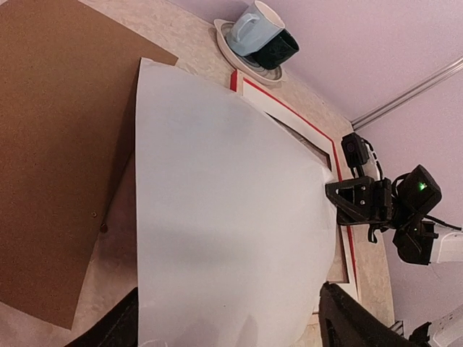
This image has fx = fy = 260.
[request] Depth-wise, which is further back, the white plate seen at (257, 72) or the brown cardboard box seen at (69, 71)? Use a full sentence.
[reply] Comparing the white plate seen at (257, 72) with the brown cardboard box seen at (69, 71), the object at greater depth is the white plate.
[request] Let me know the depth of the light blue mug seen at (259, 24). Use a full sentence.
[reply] From the viewpoint of this photo, the light blue mug seen at (259, 24) is 425 millimetres away.
